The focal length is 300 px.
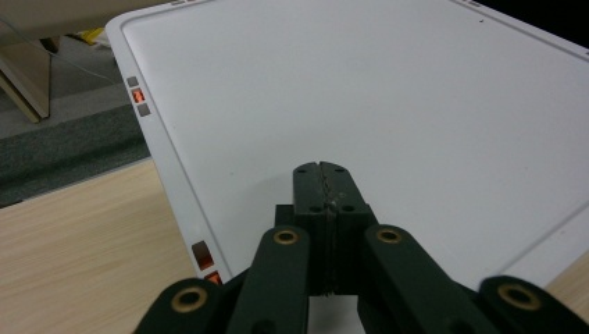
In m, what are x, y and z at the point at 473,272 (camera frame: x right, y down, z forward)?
(0.056, 0.033, 0.094)

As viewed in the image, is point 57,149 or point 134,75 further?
point 57,149

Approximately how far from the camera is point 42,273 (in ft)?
0.867

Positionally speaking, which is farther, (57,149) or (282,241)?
(57,149)

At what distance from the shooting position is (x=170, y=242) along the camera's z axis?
0.929 ft

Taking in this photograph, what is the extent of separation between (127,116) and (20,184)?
1.450 feet

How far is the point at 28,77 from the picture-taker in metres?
1.260

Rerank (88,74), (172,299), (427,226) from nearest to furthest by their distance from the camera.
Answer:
(172,299)
(427,226)
(88,74)

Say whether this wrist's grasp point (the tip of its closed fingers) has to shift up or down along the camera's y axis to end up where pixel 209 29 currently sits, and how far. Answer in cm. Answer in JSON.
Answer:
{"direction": "up", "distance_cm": 10.5}

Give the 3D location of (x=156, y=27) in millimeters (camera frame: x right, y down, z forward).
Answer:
(-96, -98, 209)

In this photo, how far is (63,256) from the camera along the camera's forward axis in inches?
10.77

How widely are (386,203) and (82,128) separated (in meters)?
1.454

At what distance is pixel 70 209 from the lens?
30.6 cm

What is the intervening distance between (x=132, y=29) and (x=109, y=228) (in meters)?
0.189

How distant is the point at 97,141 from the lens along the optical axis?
1195 millimetres

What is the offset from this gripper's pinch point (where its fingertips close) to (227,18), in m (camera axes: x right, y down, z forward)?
(-0.060, -0.118, 0.110)

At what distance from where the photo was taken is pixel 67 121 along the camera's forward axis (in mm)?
1260

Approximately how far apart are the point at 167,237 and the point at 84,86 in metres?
1.491

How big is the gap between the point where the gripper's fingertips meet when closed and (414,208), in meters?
0.039

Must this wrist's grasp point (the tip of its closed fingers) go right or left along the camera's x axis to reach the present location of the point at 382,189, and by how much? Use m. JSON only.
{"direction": "right", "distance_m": 0.028}

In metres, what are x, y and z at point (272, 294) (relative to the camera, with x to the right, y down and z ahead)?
(-0.004, 0.023, 0.054)

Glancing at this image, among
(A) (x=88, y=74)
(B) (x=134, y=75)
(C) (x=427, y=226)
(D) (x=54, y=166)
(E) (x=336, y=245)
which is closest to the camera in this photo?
(E) (x=336, y=245)

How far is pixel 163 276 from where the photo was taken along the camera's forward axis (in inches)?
10.36

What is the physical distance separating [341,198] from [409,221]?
0.138 ft

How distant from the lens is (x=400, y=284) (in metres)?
0.056

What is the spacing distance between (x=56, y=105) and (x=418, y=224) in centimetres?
166.9

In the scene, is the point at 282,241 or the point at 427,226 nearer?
the point at 282,241
